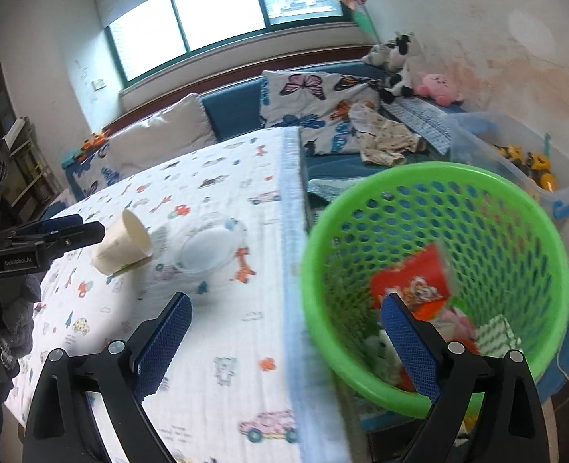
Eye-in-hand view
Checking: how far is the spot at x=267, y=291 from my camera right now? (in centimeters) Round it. 24 cm
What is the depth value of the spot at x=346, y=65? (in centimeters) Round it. 105 cm
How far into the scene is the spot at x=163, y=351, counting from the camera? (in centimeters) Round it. 8 cm
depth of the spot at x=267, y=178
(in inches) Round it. 15 in
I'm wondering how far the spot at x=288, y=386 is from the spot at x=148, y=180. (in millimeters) 558 mm
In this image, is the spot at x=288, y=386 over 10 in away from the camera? No
